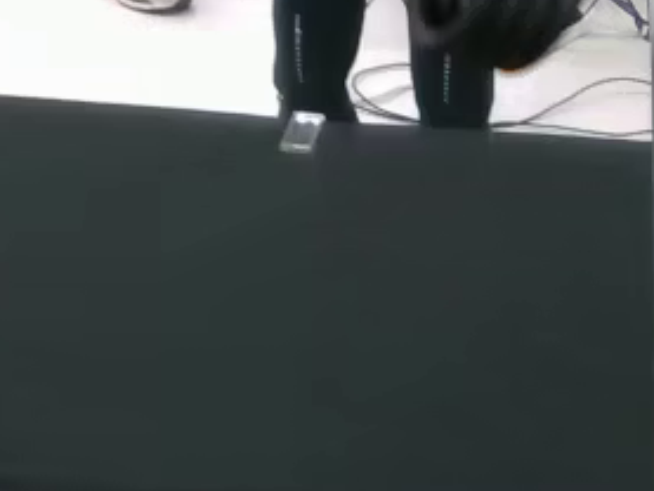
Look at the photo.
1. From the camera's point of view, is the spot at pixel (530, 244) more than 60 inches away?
no
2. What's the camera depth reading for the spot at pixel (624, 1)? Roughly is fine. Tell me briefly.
Estimated at 113 inches.
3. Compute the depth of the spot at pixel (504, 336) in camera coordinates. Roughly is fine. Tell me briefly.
Estimated at 26 inches.
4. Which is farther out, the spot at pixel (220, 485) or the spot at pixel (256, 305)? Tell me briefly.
That's the spot at pixel (256, 305).
